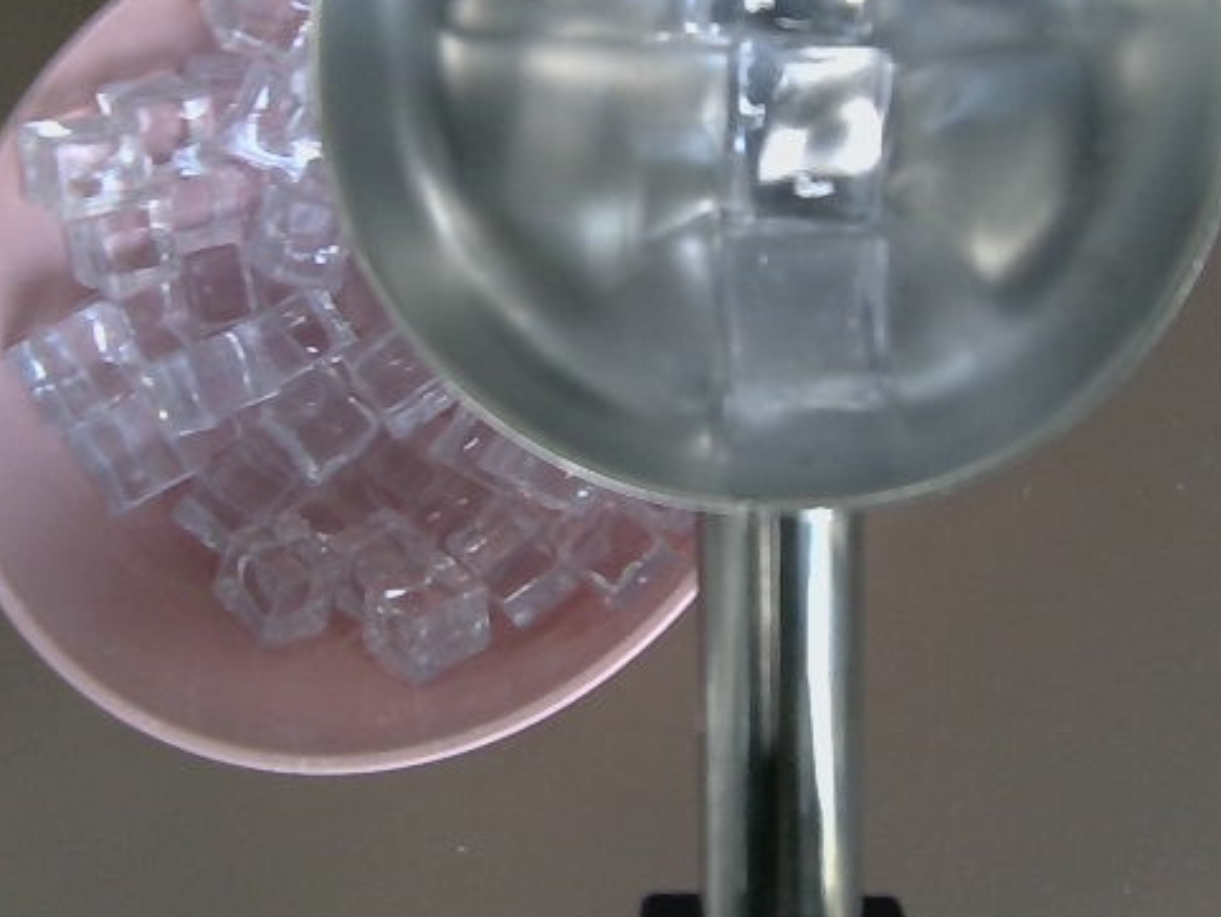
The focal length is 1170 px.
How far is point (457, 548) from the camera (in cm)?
29.1
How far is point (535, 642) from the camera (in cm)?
28.3
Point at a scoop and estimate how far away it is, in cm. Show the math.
Position in the image: (528, 67)
Edges: (409, 326), (1161, 326)
Apparent span = 1161 - 409 = 752 px
Actual span ≈ 7.9 cm
Distance from the camera = focal length × actual span / apparent span = 1170 × 7.9 / 752 = 12.3 cm
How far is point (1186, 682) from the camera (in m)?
0.298
